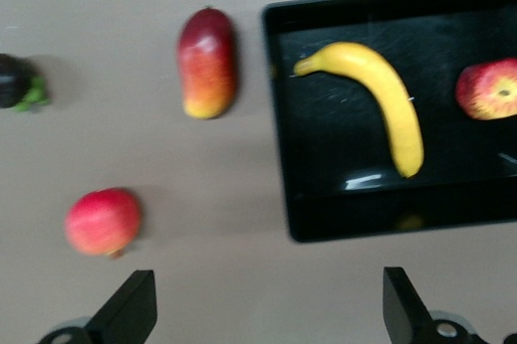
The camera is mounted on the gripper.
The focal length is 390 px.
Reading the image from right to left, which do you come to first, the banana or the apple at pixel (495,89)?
The apple

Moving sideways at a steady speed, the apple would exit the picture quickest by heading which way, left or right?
Right

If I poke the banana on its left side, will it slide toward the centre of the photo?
No

